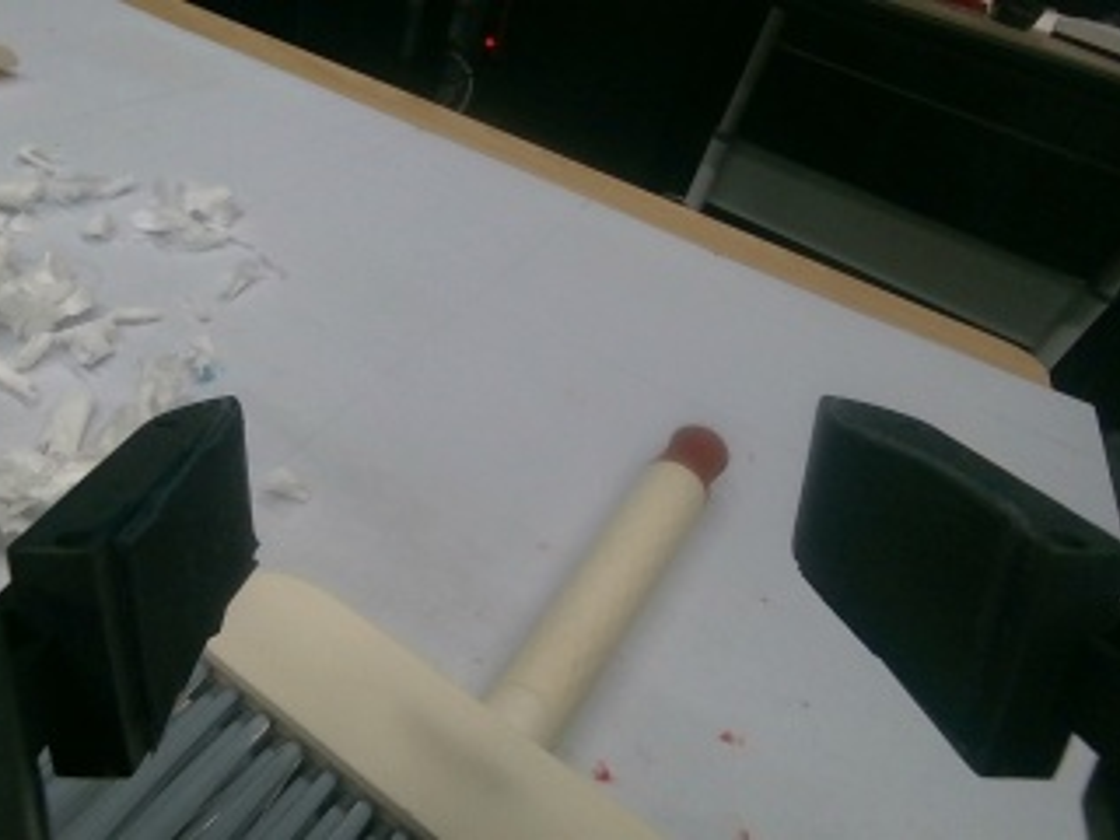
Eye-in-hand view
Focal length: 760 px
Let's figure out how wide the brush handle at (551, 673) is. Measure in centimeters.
Approximately 2.1 cm
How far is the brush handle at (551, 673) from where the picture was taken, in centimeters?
Approximately 20.0 cm
